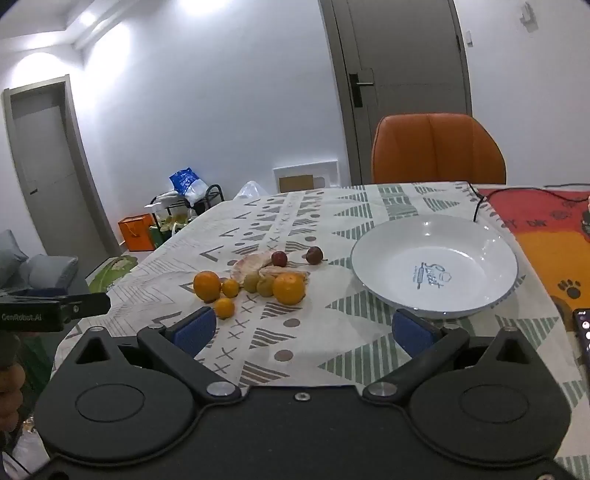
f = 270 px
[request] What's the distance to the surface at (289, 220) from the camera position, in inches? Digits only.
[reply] 21.5
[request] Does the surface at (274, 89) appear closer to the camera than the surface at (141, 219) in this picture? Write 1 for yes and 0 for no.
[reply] 1
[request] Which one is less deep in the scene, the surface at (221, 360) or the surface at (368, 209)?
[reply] surface at (221, 360)
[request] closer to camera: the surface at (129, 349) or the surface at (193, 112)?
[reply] surface at (129, 349)
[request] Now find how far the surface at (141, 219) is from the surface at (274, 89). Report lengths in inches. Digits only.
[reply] 64.6
